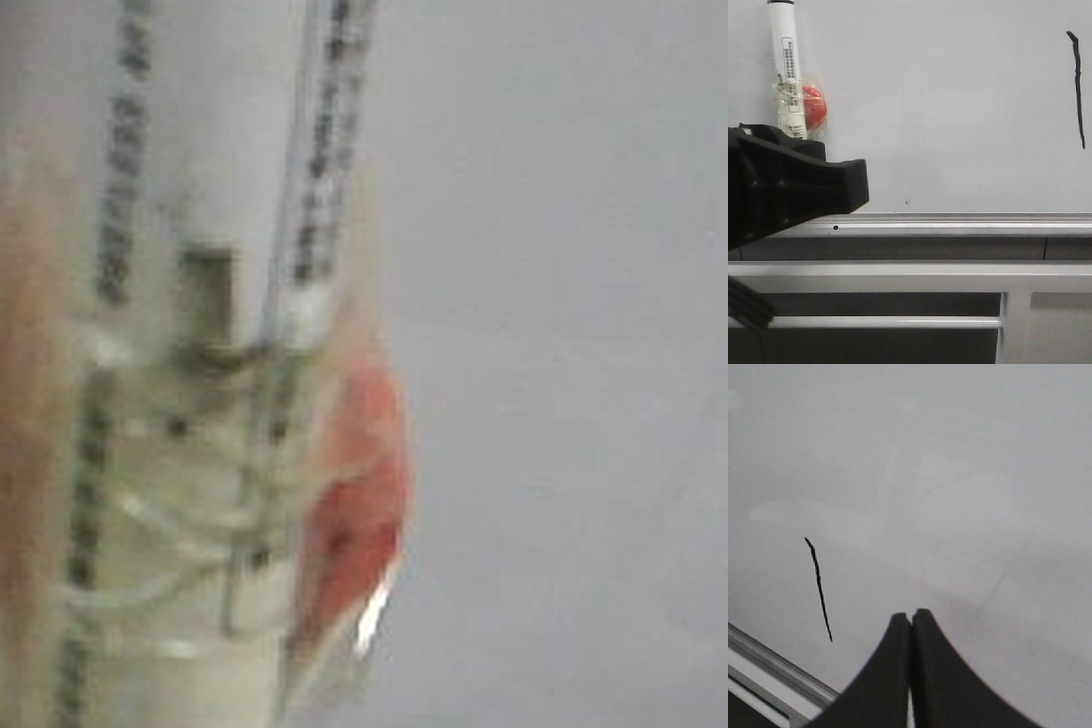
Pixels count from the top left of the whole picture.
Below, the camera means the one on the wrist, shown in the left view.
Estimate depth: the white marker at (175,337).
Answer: It's 0.088 meters away.
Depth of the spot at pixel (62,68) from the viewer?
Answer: 0.101 meters.
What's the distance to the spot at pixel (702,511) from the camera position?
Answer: I'd say 0.160 meters.
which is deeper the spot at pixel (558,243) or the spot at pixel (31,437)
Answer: Looks like the spot at pixel (558,243).
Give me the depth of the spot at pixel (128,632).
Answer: Roughly 0.092 meters from the viewpoint.
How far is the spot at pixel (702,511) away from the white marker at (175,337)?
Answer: Approximately 0.084 meters.
